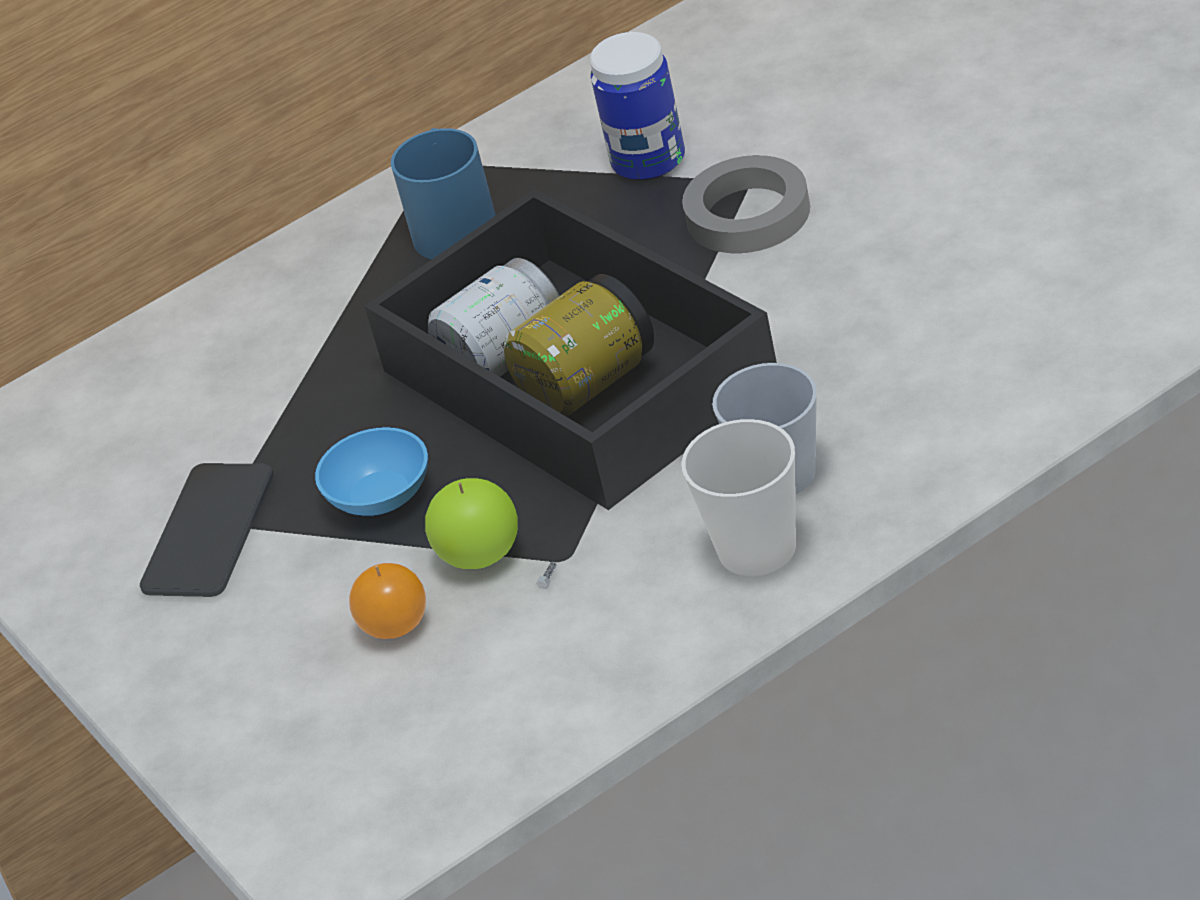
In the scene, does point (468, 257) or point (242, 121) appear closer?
point (468, 257)

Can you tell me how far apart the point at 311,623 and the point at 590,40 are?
1004 mm

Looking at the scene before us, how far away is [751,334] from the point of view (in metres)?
2.570

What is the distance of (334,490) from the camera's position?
8.532 feet

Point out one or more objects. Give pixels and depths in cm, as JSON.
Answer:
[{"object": "jar", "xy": [491, 312], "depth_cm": 263.9}]

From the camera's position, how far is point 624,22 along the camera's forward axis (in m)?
3.311

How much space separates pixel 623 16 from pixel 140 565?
99.3cm

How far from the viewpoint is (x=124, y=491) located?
8.774 feet

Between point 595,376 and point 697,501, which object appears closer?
point 697,501

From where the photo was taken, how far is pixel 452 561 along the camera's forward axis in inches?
97.97

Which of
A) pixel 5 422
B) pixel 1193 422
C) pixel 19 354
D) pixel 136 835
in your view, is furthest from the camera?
pixel 1193 422

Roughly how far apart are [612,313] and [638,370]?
0.078m

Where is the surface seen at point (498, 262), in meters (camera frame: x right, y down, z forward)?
(-0.091, -0.167, 2.758)

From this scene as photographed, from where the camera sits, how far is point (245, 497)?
2.623 m

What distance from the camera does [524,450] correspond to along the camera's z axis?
2.597m

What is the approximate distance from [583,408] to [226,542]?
0.323 metres

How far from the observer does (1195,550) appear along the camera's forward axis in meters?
3.574

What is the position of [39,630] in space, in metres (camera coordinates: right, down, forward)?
(-0.464, 0.149, 2.560)
